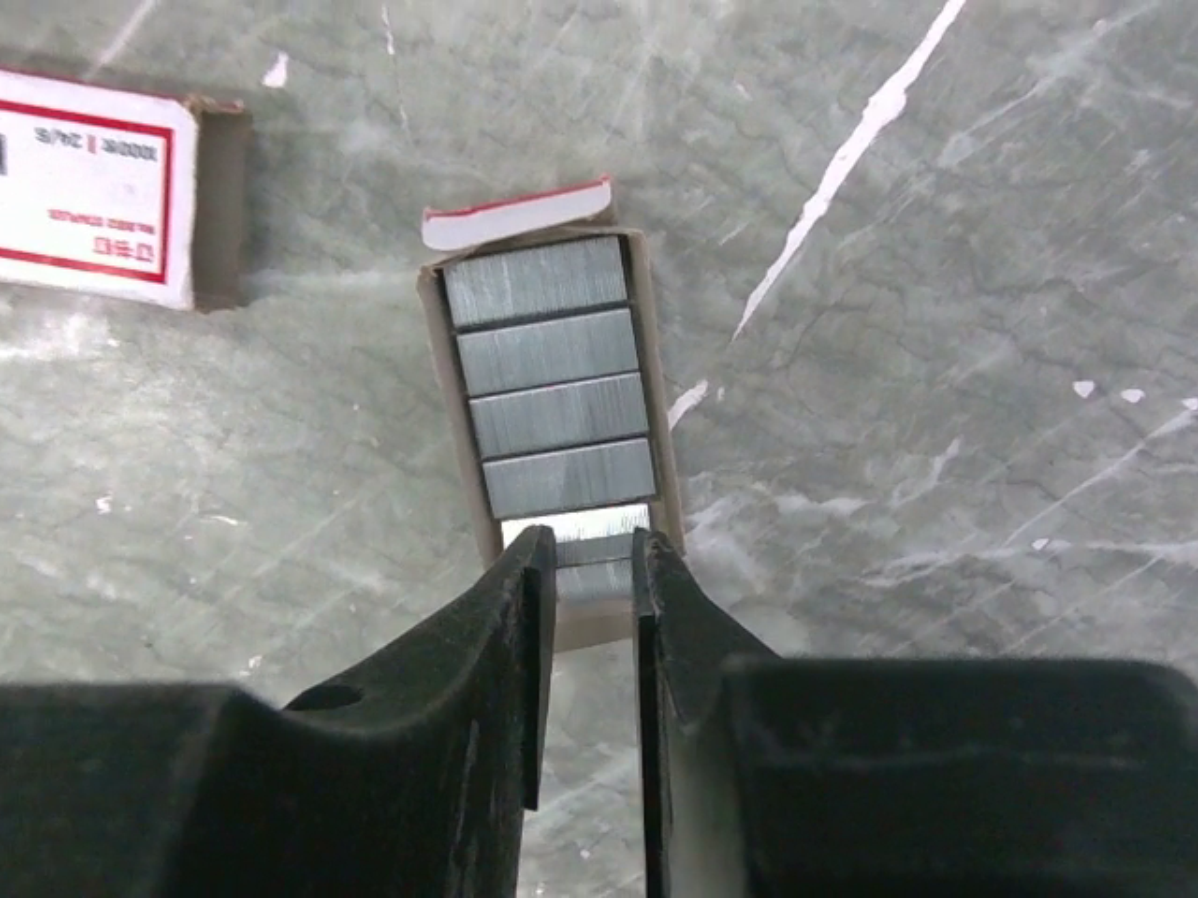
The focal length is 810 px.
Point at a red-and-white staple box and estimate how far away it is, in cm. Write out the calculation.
Position in the image: (10, 169)
Edges: (12, 281), (44, 77)
Apparent span = sqrt((44 - 12)**2 + (281 - 77)**2) = 206 px
Real span ~ 3.6 cm
Distance from the camera = focal length * real span / apparent span = 810 * 3.6 / 206 = 14.2 cm
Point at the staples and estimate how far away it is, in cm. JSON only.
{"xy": [556, 384], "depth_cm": 16.1}
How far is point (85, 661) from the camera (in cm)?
18.3
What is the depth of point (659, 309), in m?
0.164
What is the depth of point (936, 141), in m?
0.157
